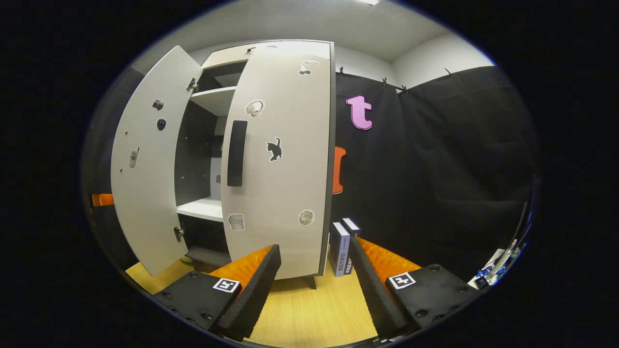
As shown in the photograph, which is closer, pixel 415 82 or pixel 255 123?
pixel 255 123

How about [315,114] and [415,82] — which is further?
[415,82]

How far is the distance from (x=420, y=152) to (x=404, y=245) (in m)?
0.789

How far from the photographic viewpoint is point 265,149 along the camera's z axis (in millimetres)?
363

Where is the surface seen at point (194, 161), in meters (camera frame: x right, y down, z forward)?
(-0.492, -0.079, 0.522)

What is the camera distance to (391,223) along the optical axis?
3.229 feet

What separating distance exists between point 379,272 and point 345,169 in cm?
88.8

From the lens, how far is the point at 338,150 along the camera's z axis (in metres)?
0.917

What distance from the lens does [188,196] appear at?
477mm

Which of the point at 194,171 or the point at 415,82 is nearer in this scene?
the point at 194,171

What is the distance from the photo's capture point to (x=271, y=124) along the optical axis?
0.363 m

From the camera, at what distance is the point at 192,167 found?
51.0 centimetres

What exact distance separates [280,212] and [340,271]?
44.9cm

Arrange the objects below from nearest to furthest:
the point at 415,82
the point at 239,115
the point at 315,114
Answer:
the point at 239,115 < the point at 315,114 < the point at 415,82

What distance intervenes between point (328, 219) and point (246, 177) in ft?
0.814

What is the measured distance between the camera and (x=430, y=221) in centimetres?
76.2

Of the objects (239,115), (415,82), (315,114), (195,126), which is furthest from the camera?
(415,82)

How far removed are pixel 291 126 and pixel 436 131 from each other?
100.0cm

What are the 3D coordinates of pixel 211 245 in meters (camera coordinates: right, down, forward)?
(-0.415, 0.321, 0.496)

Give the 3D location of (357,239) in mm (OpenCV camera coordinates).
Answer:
(46, 68, 135)

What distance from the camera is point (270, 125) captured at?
0.362 meters

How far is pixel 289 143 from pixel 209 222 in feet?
2.076

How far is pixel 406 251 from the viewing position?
880mm
